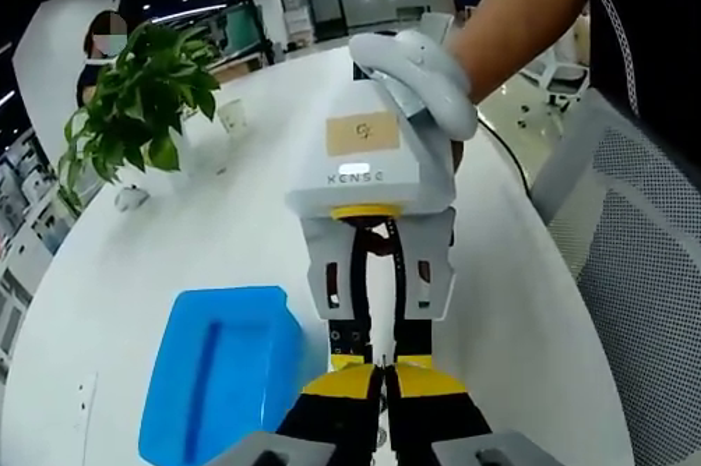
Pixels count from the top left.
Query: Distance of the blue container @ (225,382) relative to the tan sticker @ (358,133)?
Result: 24.4 cm
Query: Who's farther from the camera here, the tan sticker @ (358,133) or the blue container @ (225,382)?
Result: the blue container
